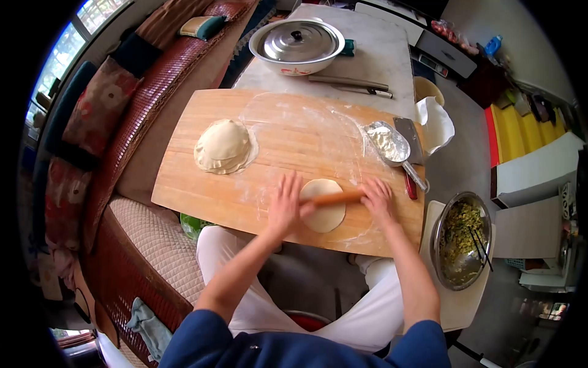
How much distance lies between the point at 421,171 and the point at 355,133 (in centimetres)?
25.8

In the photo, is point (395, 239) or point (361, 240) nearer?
point (395, 239)

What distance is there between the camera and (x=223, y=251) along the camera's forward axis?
1.455ft

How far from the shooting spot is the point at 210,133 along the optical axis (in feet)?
1.75

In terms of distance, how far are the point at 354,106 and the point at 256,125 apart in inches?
13.78

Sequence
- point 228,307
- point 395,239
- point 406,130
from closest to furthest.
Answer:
point 228,307
point 395,239
point 406,130

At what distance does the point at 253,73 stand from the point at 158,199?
2.033 feet

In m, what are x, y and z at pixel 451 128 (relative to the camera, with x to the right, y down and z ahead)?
(0.637, -0.277, 0.595)

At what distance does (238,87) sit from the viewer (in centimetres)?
65.2

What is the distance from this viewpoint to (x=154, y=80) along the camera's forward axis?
0.71 meters

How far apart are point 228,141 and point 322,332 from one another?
0.64m

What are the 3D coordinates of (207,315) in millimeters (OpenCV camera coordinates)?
(-168, 212, 244)

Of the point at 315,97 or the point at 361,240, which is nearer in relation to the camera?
the point at 361,240

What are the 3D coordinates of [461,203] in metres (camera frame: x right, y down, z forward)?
(0.570, 0.040, 0.508)

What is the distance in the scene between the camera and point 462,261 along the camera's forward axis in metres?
0.50

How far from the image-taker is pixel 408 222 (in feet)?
1.70

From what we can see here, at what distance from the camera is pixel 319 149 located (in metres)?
0.56

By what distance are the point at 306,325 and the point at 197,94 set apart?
36.96 inches

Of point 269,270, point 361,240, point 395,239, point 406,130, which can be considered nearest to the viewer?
point 395,239

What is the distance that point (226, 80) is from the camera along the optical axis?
105.6cm

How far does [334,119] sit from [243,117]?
314 millimetres

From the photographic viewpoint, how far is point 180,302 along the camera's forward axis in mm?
484
